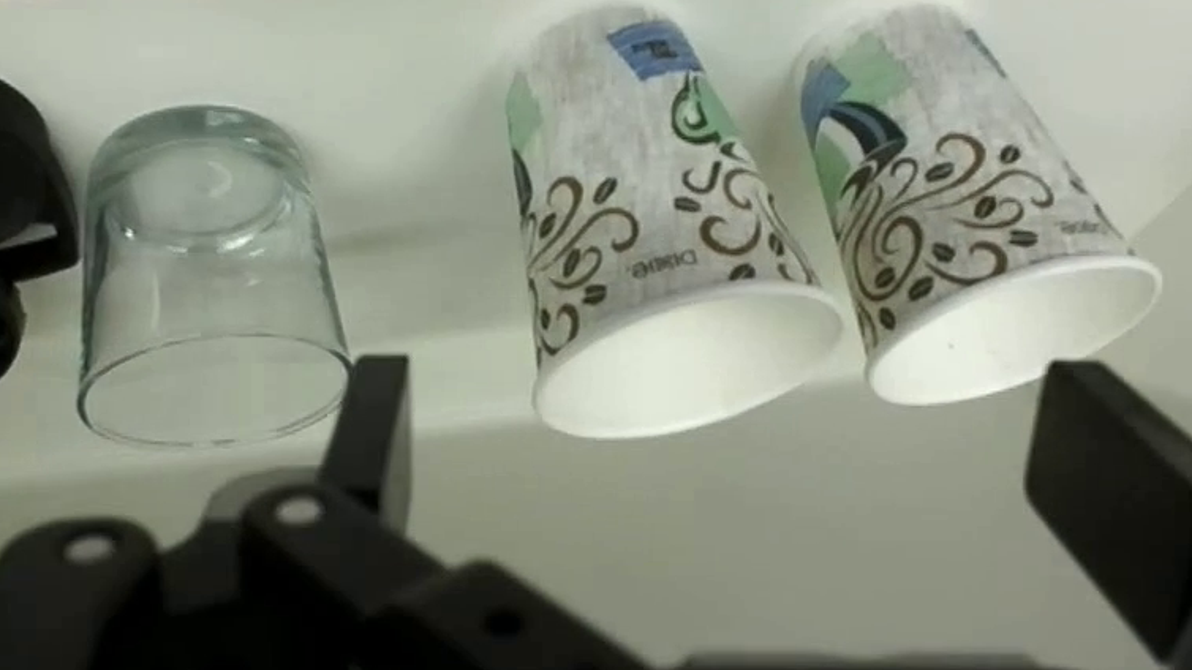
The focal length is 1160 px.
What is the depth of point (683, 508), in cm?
58.6
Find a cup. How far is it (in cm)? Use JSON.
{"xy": [1001, 280], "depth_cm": 31.5}
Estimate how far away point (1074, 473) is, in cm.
14.8
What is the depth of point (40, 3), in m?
0.307
